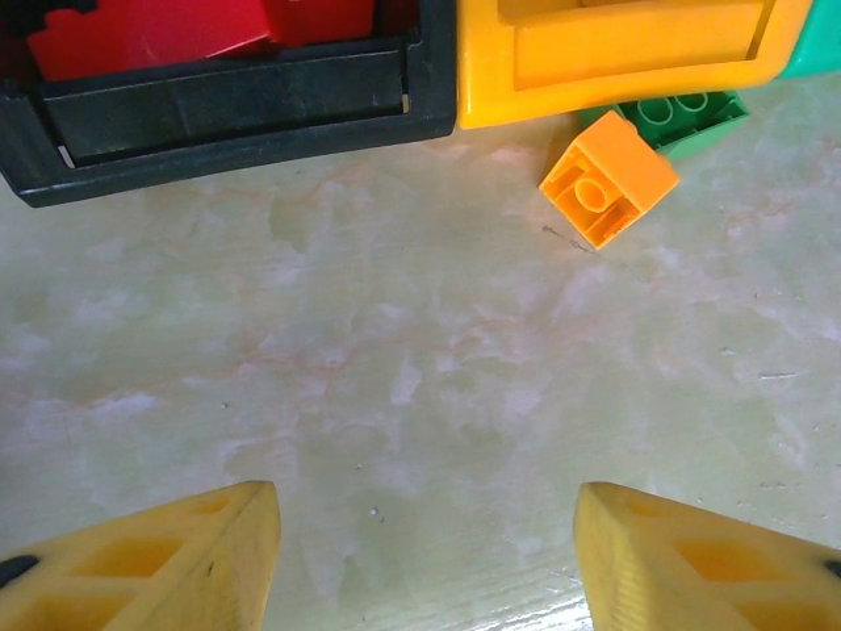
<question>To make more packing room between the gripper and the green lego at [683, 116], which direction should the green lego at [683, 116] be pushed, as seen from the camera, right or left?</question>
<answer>right</answer>
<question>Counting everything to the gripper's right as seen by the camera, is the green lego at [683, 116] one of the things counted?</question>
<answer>yes</answer>
